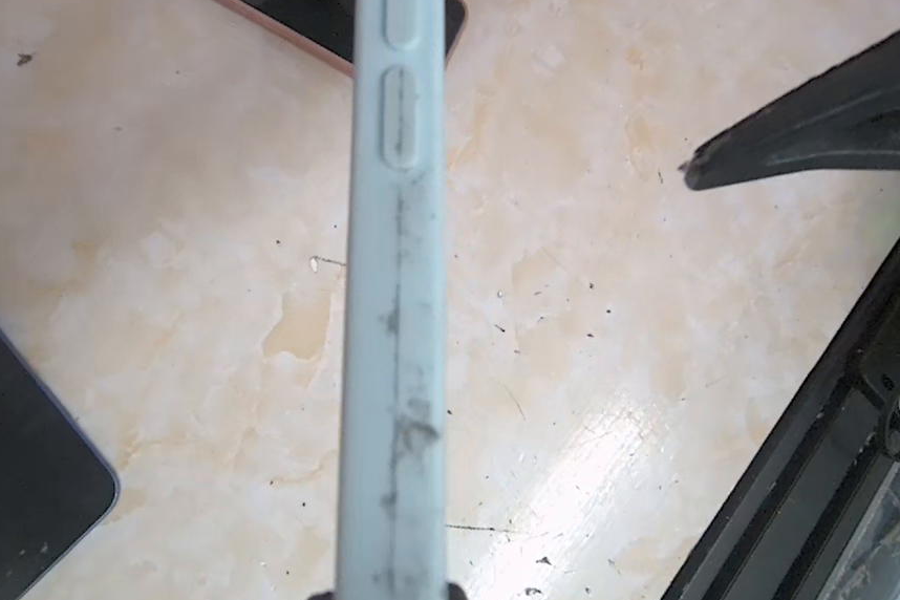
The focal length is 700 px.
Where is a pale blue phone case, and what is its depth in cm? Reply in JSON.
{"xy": [397, 180], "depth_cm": 7.6}
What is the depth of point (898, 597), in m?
0.37
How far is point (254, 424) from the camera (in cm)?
33.9
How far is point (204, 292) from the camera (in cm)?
35.1
